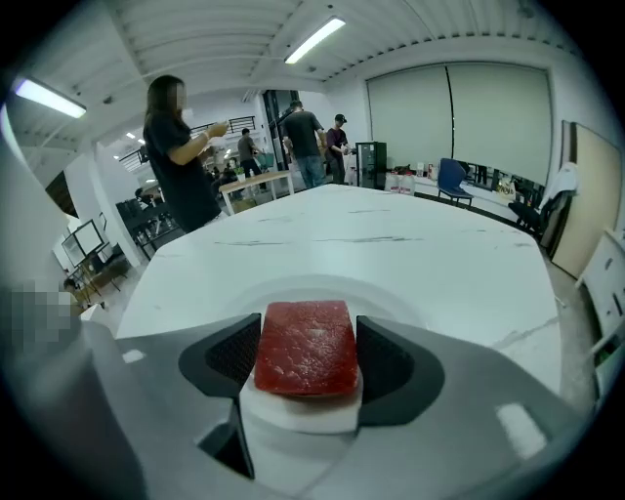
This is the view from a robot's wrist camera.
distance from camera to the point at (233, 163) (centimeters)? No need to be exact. 307 centimeters.
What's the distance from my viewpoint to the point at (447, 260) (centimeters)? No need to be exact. 16 centimeters.
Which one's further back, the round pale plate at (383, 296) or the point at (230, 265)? The point at (230, 265).
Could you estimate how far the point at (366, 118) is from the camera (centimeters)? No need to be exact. 271 centimeters.
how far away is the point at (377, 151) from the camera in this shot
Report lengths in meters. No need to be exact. 2.50 meters.
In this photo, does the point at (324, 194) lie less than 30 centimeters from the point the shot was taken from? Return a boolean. False
